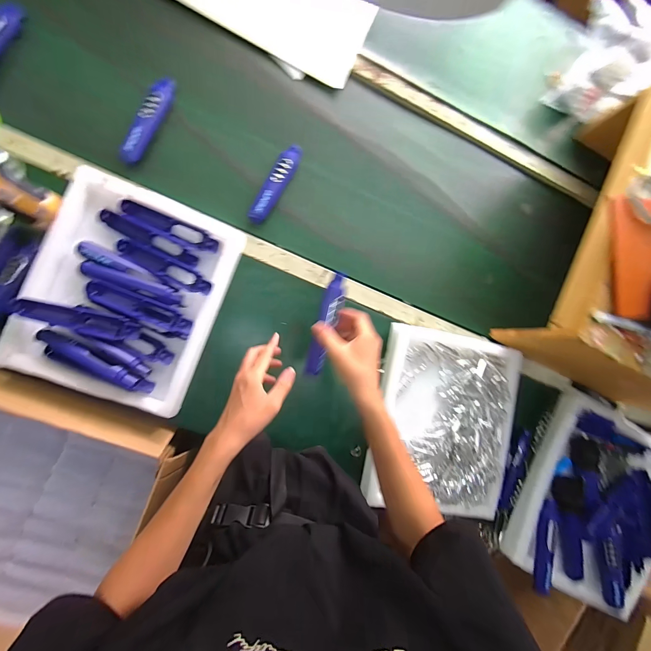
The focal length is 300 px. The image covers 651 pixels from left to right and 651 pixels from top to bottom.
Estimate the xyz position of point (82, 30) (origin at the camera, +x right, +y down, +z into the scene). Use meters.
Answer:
(-0.451, -0.547, 0.560)

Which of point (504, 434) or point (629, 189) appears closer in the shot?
point (629, 189)

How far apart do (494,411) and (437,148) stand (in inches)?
23.00

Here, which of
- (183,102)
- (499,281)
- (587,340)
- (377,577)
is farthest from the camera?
(499,281)

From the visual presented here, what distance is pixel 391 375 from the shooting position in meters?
0.589

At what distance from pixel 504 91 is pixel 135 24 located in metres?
0.824

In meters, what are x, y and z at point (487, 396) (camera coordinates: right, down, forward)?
(0.329, 0.144, 0.615)

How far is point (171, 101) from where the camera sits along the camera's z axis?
56.6 centimetres

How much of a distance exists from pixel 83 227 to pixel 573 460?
1.018m

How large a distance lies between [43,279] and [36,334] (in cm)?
9.0

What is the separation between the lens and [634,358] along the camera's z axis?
485mm

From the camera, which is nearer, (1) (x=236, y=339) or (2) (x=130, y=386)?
(2) (x=130, y=386)

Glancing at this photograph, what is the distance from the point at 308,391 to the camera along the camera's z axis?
1.950ft

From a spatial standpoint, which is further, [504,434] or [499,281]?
[499,281]

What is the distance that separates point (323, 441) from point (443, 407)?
25.5 cm

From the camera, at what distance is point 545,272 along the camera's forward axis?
712mm

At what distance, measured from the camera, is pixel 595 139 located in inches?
26.57

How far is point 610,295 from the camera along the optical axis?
484mm

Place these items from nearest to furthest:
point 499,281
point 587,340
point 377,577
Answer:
1. point 377,577
2. point 587,340
3. point 499,281

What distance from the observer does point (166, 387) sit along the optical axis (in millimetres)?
529

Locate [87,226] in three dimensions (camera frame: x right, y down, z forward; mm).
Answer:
(-404, -168, 511)

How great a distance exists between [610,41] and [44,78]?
1179 mm

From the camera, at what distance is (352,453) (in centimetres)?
62.0
